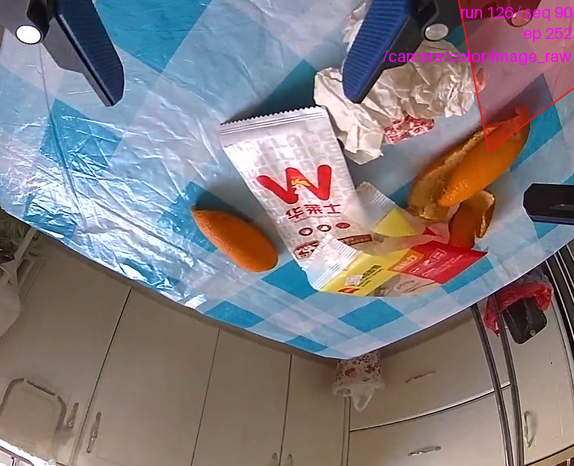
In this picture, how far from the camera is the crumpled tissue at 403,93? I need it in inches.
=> 5.0
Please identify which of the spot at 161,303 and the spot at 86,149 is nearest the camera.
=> spot at 86,149
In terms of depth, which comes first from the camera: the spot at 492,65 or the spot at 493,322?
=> spot at 492,65
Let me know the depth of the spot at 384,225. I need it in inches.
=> 8.3
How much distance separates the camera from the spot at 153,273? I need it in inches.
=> 11.7
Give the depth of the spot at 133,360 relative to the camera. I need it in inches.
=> 35.8
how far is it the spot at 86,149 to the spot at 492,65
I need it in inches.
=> 10.7
